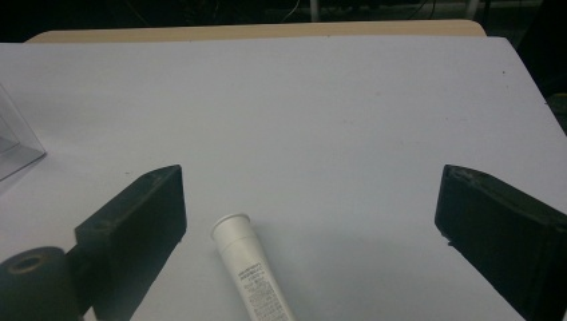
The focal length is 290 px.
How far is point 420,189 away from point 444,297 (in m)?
0.07

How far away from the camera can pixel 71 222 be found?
0.736 feet

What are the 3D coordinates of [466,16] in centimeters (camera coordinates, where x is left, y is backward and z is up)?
(-82.9, -130.7, 65.0)

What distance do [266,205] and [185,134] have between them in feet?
0.40

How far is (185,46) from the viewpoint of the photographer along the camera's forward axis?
41.2 cm

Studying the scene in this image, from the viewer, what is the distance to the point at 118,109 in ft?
1.06

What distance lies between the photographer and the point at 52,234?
0.718 ft

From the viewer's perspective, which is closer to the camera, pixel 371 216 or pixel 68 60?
pixel 371 216

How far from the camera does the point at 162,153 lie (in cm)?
26.4

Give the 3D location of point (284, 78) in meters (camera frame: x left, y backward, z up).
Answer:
(-0.001, -0.320, 0.090)

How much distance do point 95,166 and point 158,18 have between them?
1312 mm

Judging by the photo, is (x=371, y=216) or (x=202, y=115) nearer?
(x=371, y=216)

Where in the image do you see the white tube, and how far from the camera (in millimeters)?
(250, 266), 157 millimeters

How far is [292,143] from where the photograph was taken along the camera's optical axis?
25.0 centimetres

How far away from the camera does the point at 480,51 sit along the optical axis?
0.31m

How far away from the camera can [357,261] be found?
17.6cm

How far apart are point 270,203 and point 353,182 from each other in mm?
63

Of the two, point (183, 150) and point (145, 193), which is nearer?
point (145, 193)
